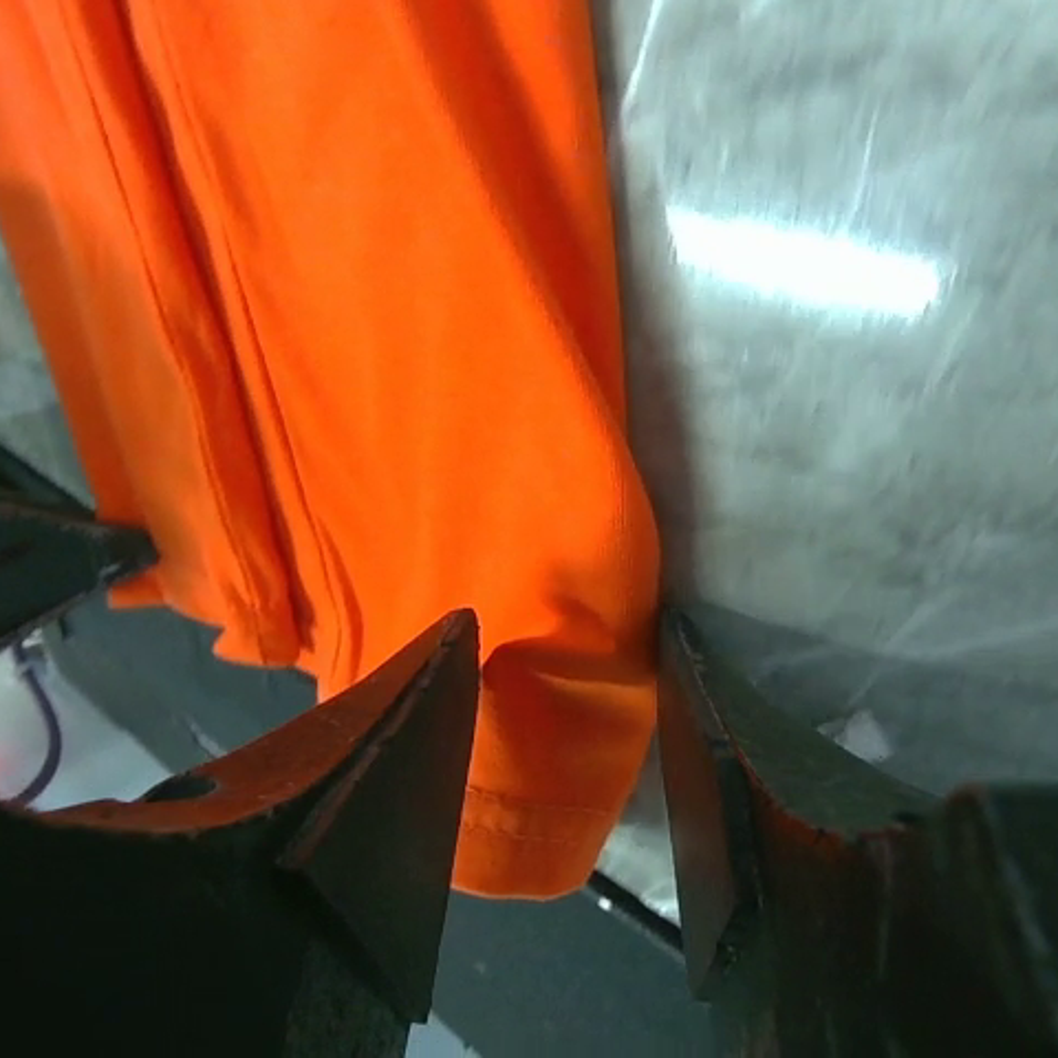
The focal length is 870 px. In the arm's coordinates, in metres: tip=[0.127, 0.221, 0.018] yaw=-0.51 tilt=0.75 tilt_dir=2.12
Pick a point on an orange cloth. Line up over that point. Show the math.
Orange cloth: pixel (307, 236)
Spot straight below the gripper: (566, 632)
Gap right in the image ≈ -0.068 m
Gap up in the image ≈ 0.056 m
Image right, in the arm's axes = (cos(yaw), sin(yaw)) = (cos(-0.51), sin(-0.51)) = (0.873, -0.488)
Image up, in the arm's axes = (-sin(yaw), cos(yaw)) = (0.488, 0.873)
Move = gap right × image right + gap up × image up = -0.068 × (0.873, -0.488) + 0.056 × (0.488, 0.873) = (-0.032, 0.082) m
New position = tip + move = (0.127, 0.221) + (-0.032, 0.082) = (0.095, 0.303) m
Length of the move = √((-0.032)² + 0.082²) = 0.088 m
Already lined up (within 0.02 m)? 0.088 ≥ 0.02, so no
